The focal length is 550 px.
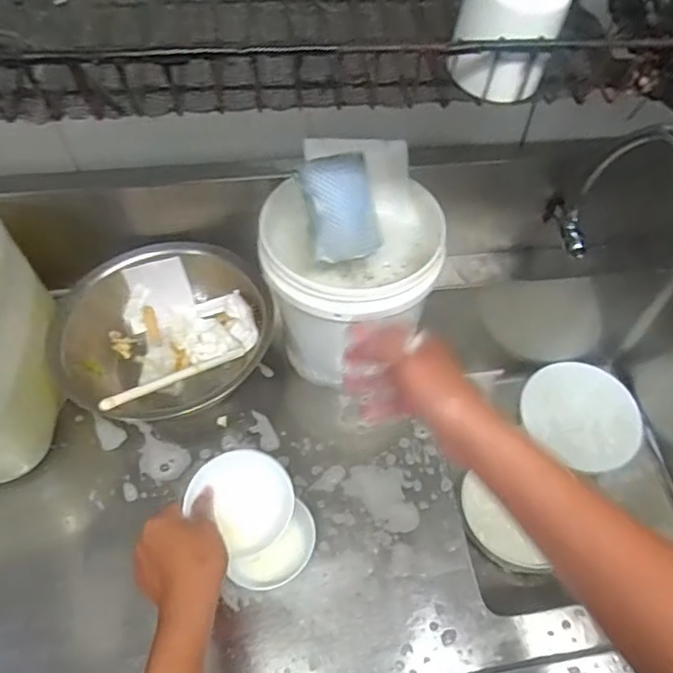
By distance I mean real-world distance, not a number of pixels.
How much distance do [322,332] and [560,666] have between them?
483mm

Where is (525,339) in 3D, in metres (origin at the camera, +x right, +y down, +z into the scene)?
(0.387, 0.008, 1.092)

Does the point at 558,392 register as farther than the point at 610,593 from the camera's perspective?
Yes

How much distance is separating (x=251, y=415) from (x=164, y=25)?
455 millimetres

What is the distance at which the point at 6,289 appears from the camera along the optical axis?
651 mm

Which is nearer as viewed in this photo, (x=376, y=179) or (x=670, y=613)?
(x=670, y=613)

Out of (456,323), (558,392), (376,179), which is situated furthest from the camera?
(456,323)

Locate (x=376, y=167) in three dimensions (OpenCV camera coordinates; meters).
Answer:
(0.050, -0.198, 0.666)

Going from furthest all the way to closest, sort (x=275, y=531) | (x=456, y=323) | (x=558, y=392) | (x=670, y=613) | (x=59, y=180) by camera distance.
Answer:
(x=456, y=323) → (x=558, y=392) → (x=59, y=180) → (x=275, y=531) → (x=670, y=613)

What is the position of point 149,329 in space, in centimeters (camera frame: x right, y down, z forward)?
(-26.7, -0.7, 81.4)

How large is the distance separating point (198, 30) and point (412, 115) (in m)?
0.449

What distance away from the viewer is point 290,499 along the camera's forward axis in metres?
0.541

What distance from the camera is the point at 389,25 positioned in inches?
17.05

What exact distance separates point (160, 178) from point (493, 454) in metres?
0.654

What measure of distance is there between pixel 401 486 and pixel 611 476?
531 millimetres

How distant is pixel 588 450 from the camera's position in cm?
99.7

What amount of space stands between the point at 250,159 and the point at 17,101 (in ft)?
1.616

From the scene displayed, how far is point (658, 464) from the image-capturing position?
3.207ft

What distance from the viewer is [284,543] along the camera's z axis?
0.590m

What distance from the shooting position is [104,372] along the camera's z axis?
0.759m

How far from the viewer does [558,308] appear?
106.3 cm

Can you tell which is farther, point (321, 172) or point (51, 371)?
point (51, 371)

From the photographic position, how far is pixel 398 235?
691 millimetres
